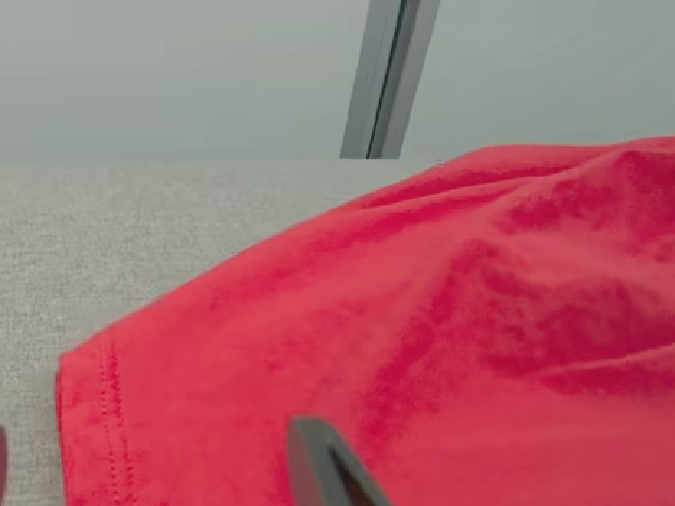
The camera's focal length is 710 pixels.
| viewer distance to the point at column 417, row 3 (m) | 0.690 |
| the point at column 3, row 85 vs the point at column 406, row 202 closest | point at column 406, row 202 |
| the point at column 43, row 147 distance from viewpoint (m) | 0.618 |
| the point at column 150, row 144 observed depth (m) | 0.656 |
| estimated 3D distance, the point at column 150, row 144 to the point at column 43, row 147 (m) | 0.098 |
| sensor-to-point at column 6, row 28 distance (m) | 0.564 |
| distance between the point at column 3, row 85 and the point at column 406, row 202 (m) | 0.440 |
